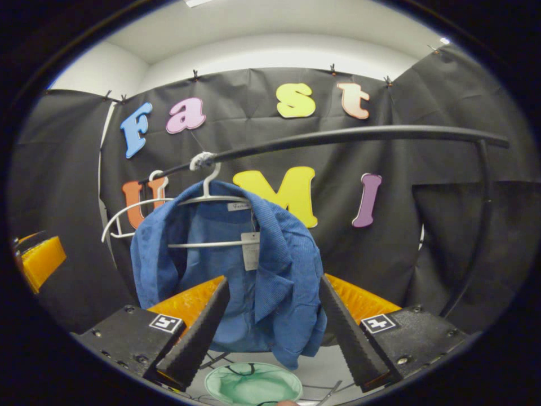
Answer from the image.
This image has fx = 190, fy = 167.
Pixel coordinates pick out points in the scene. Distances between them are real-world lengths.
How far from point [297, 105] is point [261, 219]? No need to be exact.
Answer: 78 centimeters.
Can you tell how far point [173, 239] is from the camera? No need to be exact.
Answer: 30 centimeters.
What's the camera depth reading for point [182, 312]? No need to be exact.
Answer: 8 centimeters.
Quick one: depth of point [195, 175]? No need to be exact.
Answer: 75 centimeters.
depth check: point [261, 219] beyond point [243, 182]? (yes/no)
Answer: No.
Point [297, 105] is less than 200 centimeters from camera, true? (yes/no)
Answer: Yes.
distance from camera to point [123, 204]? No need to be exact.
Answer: 73 centimeters.
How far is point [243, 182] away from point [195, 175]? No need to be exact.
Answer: 22 centimeters.
